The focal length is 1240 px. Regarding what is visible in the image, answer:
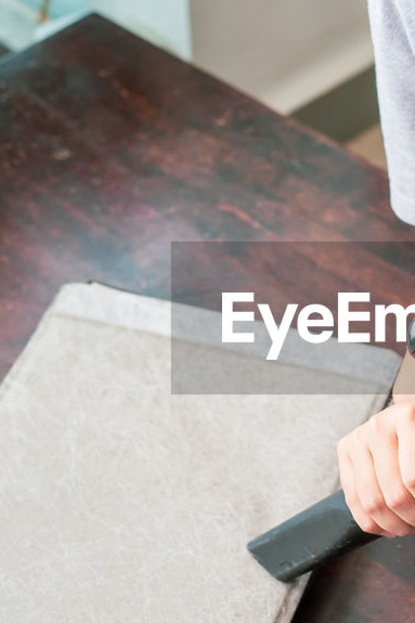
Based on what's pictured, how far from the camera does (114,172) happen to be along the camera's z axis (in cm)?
135

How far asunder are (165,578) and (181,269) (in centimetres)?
37

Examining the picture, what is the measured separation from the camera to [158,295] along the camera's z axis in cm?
122

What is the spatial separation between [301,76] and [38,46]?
78 centimetres

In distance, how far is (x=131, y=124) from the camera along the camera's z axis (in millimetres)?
1395

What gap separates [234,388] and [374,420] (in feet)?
0.87

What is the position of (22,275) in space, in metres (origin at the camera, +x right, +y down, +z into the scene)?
(-0.18, -0.04, 1.25)

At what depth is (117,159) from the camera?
136cm

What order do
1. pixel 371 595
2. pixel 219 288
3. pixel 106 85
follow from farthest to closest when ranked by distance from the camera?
pixel 106 85 > pixel 219 288 > pixel 371 595

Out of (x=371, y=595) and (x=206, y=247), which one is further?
(x=206, y=247)

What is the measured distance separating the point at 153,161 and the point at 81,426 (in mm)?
387

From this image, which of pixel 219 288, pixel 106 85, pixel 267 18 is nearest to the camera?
pixel 219 288

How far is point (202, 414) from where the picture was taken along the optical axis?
42.2 inches

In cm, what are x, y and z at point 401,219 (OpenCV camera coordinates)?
(18, -9, 115)

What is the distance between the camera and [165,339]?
1132 mm

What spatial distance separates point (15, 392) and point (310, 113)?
1251mm

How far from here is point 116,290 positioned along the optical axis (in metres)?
1.17

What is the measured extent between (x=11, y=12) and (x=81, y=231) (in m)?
1.32

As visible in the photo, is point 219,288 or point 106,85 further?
point 106,85

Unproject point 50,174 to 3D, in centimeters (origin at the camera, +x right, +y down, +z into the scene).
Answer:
(-17, -15, 135)

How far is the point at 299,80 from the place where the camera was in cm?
218

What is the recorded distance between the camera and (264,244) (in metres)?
1.27

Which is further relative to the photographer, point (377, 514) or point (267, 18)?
point (267, 18)
